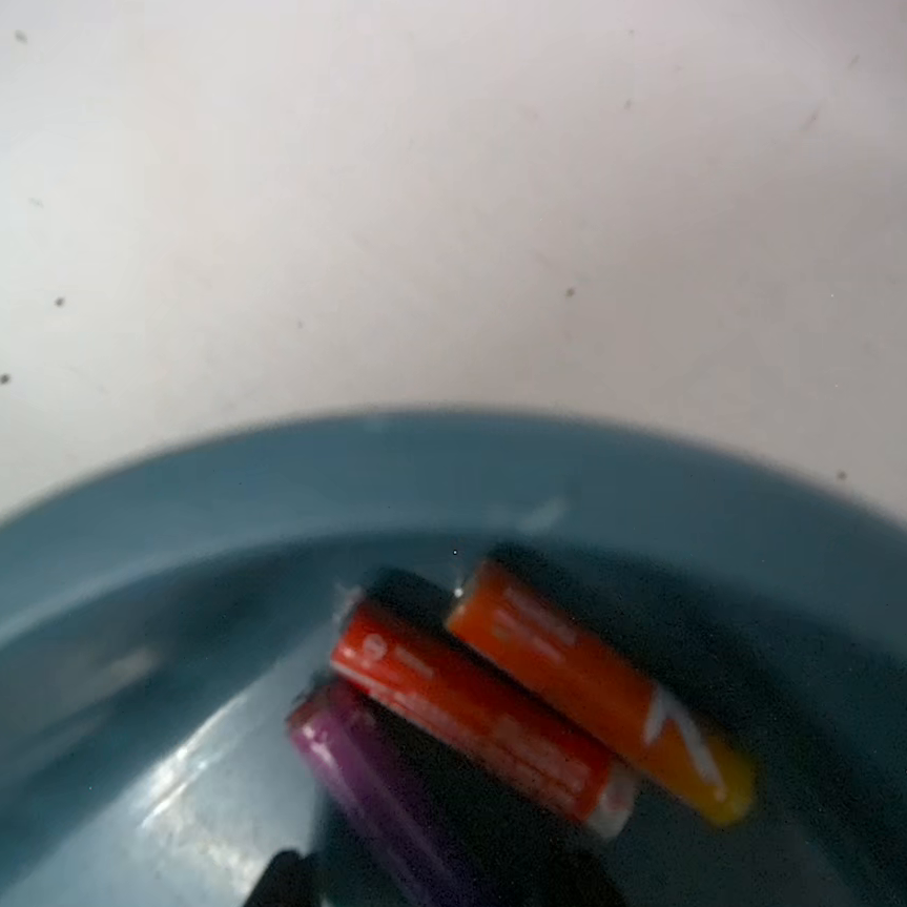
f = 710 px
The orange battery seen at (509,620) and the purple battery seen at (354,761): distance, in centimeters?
2.8 centimetres
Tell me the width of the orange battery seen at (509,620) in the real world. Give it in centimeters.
1.0 centimetres
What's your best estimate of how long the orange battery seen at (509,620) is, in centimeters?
4.7 centimetres
